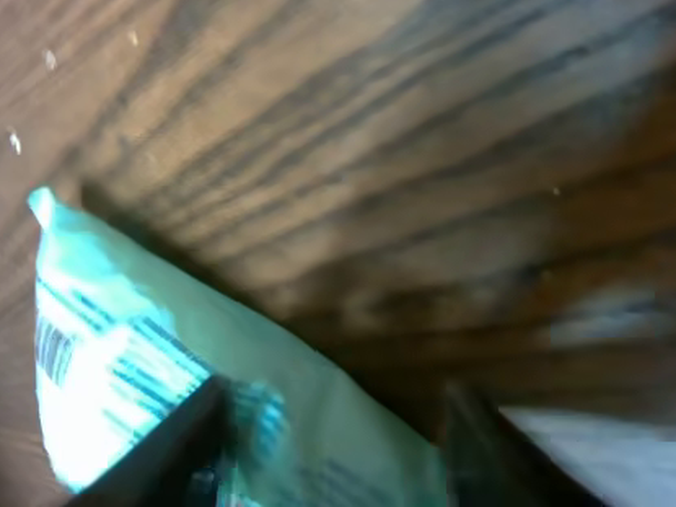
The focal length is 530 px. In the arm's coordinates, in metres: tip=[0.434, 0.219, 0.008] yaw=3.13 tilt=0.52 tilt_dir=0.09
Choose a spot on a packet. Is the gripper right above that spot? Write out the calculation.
Packet: at (147, 361)
Where the gripper would land: (377, 349)
Error right in the image ≈ -0.040 m
Error up in the image ≈ -0.001 m
Image right, in the arm's axes = (cos(yaw), sin(yaw)) = (cos(3.13), sin(3.13)) = (-1.000, 0.012)
Image up, in the arm's axes = (-sin(yaw), cos(yaw)) = (-0.012, -1.000)
Move = error right × image right + error up × image up = -0.040 × (-1.000, 0.012) + (-0.001) × (-0.012, -1.000) = (0.040, 0.001) m
Goal = tip + move = (0.434, 0.219) + (0.040, 0.001) = (0.474, 0.220) m
Length of the move = √(0.040² + 0.001²) = 0.040 m
Lined up (within 0.02 m)? 0.040 ≥ 0.02, so no
